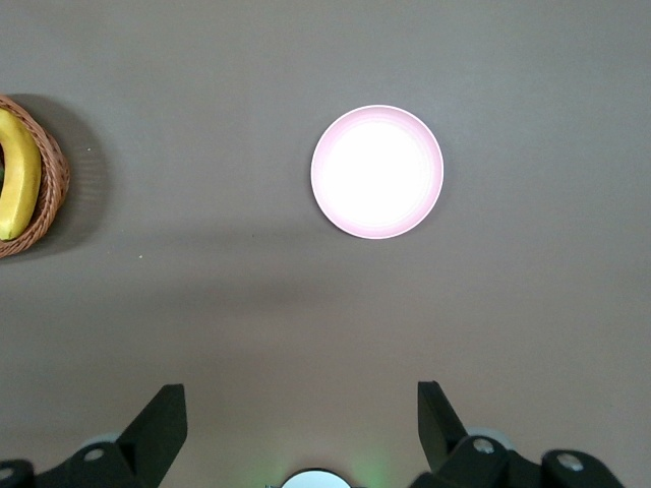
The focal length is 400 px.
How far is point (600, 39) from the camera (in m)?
0.560
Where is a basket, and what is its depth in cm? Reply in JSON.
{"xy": [55, 168], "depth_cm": 54.4}
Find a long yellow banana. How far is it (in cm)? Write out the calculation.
Location: (18, 195)
Edge pixels: (20, 121), (20, 234)
Size in the image = 234 - 121 = 113 px
Real size ≈ 15.8 cm
Distance from the camera = focal length * real size / size in the image = 400 * 15.8 / 113 = 55.9 cm
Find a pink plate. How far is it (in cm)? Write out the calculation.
Location: (378, 160)
Edge pixels: (377, 106), (377, 238)
Size in the image = 238 - 106 = 132 px
Real size ≈ 19.6 cm
Distance from the camera = focal length * real size / size in the image = 400 * 19.6 / 132 = 59.4 cm
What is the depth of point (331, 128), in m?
0.573
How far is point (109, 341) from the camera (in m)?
0.667
